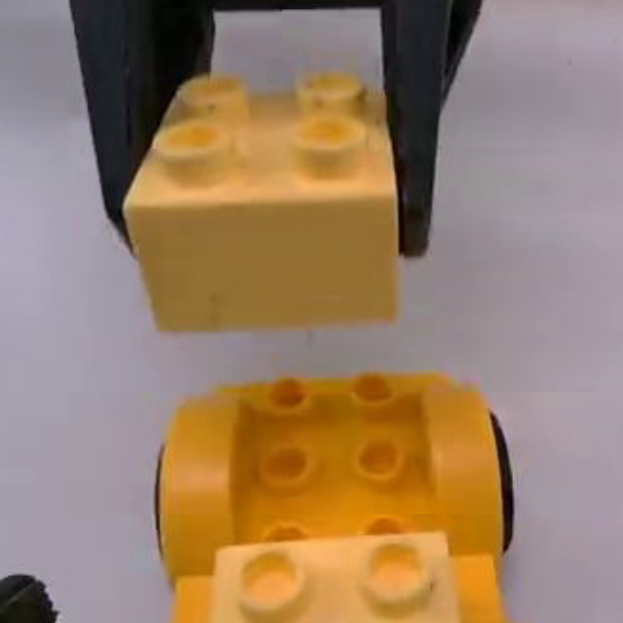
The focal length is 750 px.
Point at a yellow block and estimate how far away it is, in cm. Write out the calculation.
Location: (271, 265)
Edge pixels: (124, 206), (396, 195)
Size in pixels = sqrt((396 - 124)**2 + (206 - 195)**2) = 272 px
Actual size ~ 3.1 cm
Depth = focal length * actual size / size in pixels = 750 * 3.1 / 272 = 8.5 cm
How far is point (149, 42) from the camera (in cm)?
9.9
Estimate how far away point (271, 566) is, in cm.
9.8
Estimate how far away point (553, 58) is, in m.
0.308
